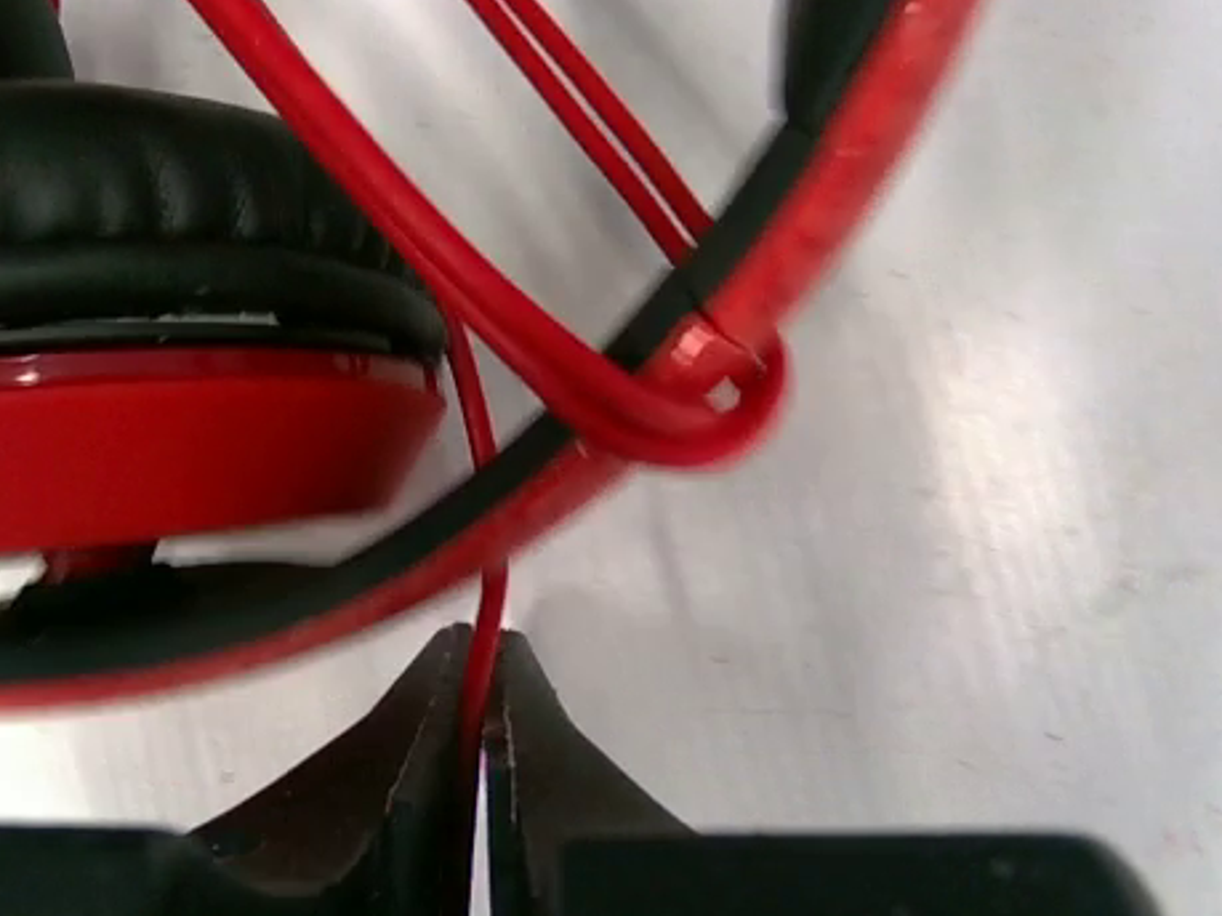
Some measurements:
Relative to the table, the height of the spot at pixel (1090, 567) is 0mm.
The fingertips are 19mm off the table.
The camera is 160mm above the table.
